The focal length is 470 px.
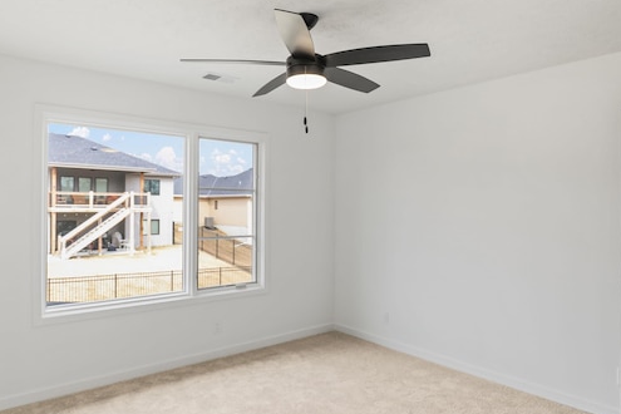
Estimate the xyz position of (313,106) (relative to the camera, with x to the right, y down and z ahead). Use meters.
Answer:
(0.03, -1.11, 5.13)

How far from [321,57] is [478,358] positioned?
3.03 metres

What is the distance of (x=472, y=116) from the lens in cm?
422

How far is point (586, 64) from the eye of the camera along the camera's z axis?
3472 mm

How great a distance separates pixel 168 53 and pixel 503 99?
108 inches

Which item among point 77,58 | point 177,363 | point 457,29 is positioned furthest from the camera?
point 177,363

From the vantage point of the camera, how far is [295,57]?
8.30 feet

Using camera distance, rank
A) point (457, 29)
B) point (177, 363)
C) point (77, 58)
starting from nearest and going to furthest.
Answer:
point (457, 29), point (77, 58), point (177, 363)

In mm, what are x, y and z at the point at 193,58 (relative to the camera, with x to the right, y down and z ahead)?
(-879, -1120, 3507)

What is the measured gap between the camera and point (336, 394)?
3722 mm

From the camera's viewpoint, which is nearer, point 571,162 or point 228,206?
point 571,162

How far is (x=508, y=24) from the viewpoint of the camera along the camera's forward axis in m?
2.85

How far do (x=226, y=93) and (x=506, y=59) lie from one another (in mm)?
2508

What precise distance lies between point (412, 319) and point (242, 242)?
6.24 ft

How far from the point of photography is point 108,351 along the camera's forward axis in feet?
12.9

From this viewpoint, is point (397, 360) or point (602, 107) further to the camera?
point (397, 360)

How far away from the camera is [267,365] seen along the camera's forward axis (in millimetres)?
4347

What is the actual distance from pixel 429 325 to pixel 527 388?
3.31 feet

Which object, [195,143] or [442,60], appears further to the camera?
[195,143]

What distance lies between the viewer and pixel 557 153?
3.65 metres

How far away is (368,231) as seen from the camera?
520 centimetres

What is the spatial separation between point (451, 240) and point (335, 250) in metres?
1.57

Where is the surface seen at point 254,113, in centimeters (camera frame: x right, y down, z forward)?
(-59, -97, 484)
